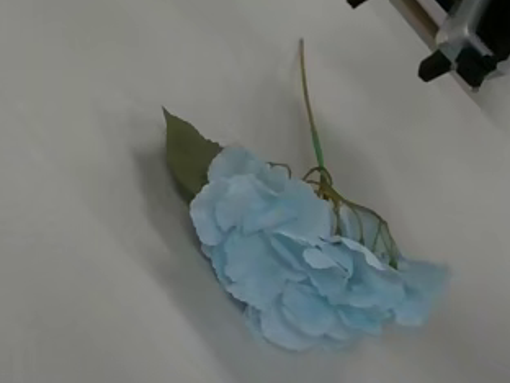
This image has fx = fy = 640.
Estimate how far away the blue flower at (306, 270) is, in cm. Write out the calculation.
Actual size ≈ 14.7 cm
Edge pixels: (191, 210), (411, 325)
Apparent size = √((411 - 191)² + (325 - 210)²) = 248 px
Distance from the camera = focal length · actual size / apparent size = 640 · 14.7 / 248 = 37.9 cm
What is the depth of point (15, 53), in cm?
37.6
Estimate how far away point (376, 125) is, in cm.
57.2
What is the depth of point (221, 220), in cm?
36.8
